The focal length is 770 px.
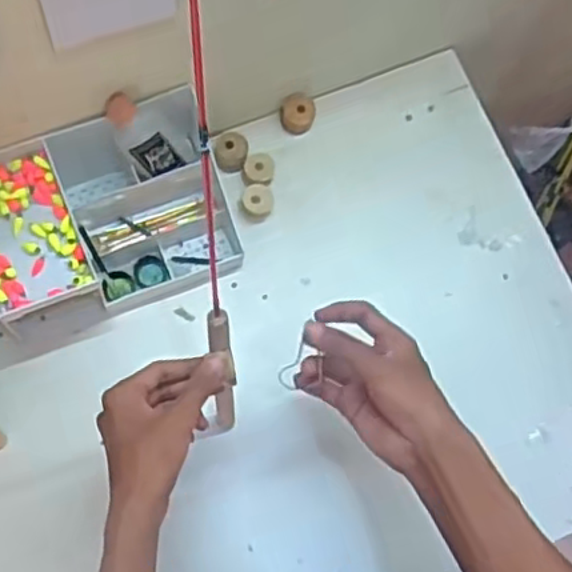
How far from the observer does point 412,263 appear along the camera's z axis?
78.2cm

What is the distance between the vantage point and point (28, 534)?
2.338 feet

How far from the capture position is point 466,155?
824 mm

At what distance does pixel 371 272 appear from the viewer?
2.550ft

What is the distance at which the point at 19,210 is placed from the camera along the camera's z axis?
2.178 ft

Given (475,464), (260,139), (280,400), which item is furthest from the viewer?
(260,139)

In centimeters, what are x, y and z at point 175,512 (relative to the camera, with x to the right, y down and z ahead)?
(-10.1, 20.6, 66.8)

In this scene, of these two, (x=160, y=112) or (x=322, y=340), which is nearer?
(x=322, y=340)

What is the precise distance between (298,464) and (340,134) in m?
0.34

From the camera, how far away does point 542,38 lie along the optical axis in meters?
0.98

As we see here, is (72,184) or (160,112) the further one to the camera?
(72,184)

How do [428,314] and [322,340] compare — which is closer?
[322,340]

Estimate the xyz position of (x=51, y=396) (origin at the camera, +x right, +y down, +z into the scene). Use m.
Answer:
(-0.242, 0.114, 0.761)

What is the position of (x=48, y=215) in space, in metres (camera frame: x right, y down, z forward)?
(-0.208, -0.060, 0.665)

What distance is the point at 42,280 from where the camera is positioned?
2.114 feet

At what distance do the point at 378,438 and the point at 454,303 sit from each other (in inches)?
9.64

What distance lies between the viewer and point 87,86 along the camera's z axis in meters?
0.65

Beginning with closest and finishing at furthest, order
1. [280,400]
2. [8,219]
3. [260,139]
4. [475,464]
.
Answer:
[475,464] → [8,219] → [280,400] → [260,139]

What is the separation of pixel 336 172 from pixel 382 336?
9.93 inches

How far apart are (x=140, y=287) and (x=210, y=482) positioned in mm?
199

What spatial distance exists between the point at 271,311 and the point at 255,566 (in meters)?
0.24

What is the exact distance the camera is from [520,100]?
1040 mm

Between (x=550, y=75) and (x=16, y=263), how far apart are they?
68.5cm
